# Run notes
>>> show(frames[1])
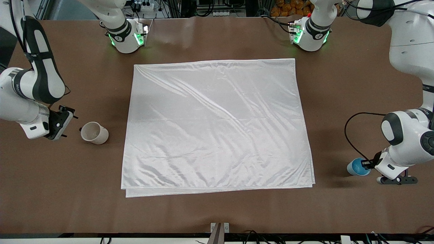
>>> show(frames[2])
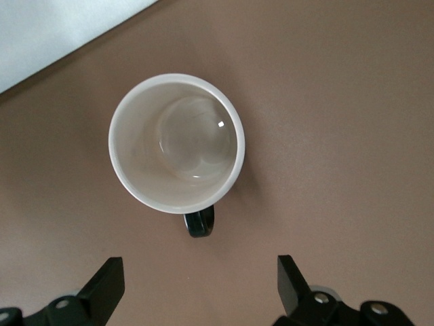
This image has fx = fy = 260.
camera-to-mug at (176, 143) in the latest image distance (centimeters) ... 26
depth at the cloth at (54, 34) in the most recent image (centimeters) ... 26
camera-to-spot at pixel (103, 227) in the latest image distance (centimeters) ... 28
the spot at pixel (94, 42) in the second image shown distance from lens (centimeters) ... 26
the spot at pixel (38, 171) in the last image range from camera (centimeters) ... 28
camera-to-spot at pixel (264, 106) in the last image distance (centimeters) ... 25
